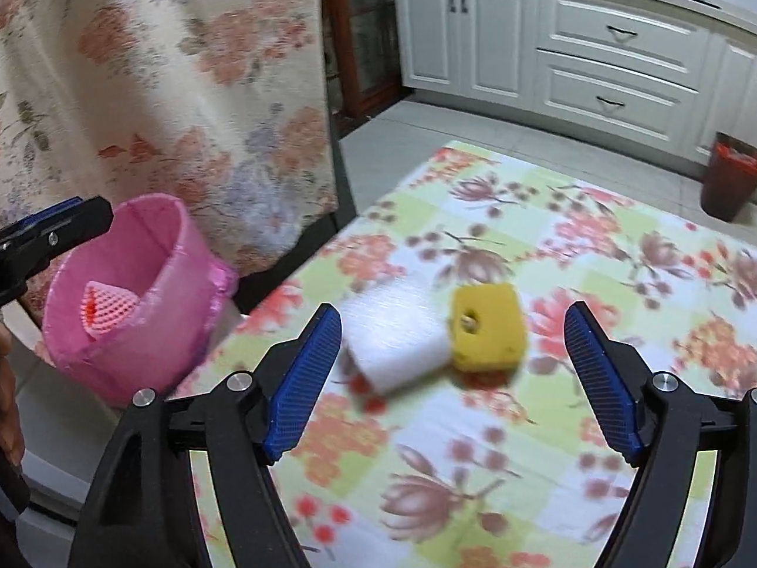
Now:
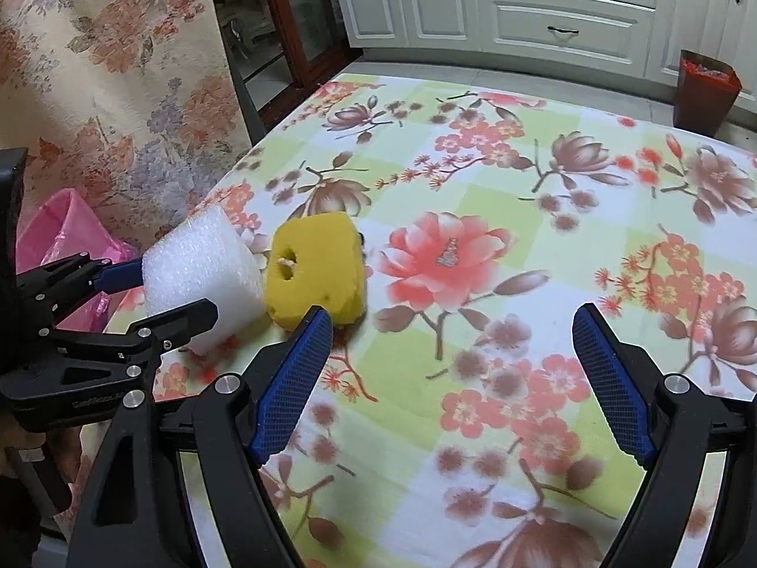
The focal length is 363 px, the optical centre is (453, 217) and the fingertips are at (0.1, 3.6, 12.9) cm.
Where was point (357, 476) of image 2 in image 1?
[522, 478]
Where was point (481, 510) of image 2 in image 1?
[606, 493]
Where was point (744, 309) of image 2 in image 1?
out of view
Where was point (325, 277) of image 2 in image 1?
[506, 334]
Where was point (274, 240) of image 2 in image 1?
[454, 299]
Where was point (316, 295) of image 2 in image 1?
[500, 347]
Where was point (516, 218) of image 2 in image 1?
[620, 298]
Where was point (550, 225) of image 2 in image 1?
[642, 305]
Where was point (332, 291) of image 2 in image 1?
[512, 345]
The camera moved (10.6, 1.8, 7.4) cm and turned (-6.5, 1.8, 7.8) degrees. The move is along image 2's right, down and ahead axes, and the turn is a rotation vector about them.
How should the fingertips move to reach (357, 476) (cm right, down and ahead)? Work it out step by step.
In image 1: (522, 478)
Lens distortion: too large to triangulate
Depth ~ 13.7 cm
Right of the camera ~ -4.6 cm
Down from the camera ~ 12.4 cm
From the fingertips = (right, down, depth) - fingertips = (-4.6, 12.4, 13.7) - (0.1, 3.6, 12.9) = (-4.7, 8.8, 0.8) cm
Between the fingers? no
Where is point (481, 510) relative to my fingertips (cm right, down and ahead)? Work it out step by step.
In image 1: (606, 493)
Lens distortion: too large to triangulate
Depth ~ 12.2 cm
Right of the camera ~ 1.3 cm
Down from the camera ~ 13.0 cm
From the fingertips = (right, down, depth) - fingertips = (1.3, 13.0, 12.2) - (0.1, 3.6, 12.9) = (1.2, 9.4, -0.7) cm
Between the fingers? no
